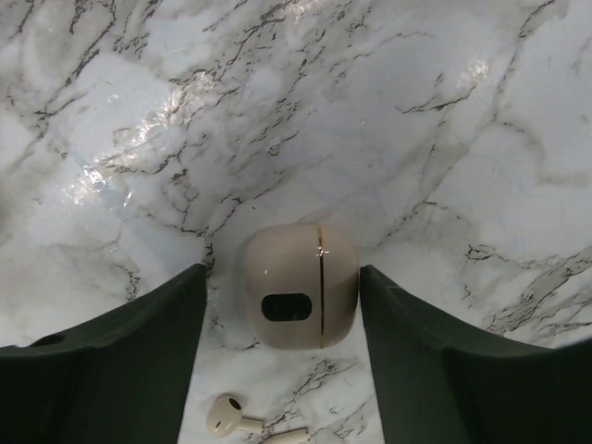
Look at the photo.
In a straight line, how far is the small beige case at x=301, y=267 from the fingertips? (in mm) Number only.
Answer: 17
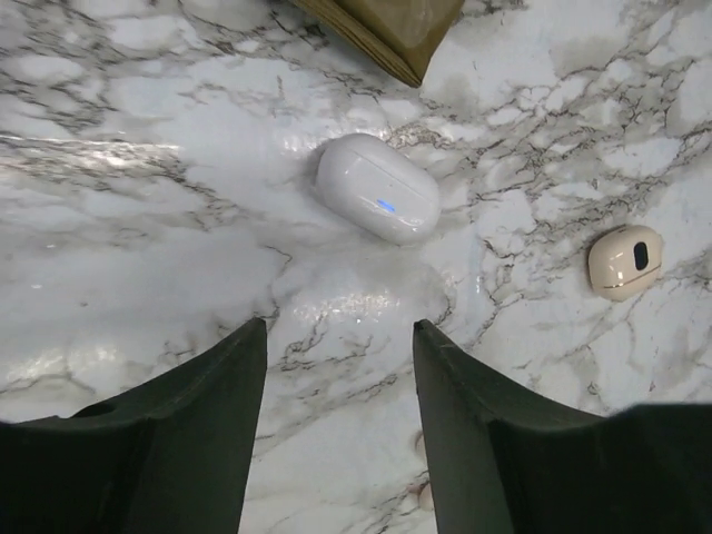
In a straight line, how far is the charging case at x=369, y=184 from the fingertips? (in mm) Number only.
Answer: 79
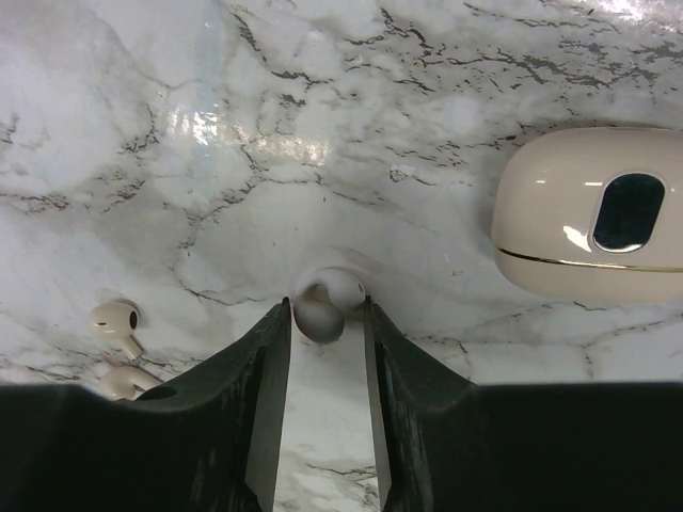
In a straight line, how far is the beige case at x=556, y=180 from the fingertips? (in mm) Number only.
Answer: 85
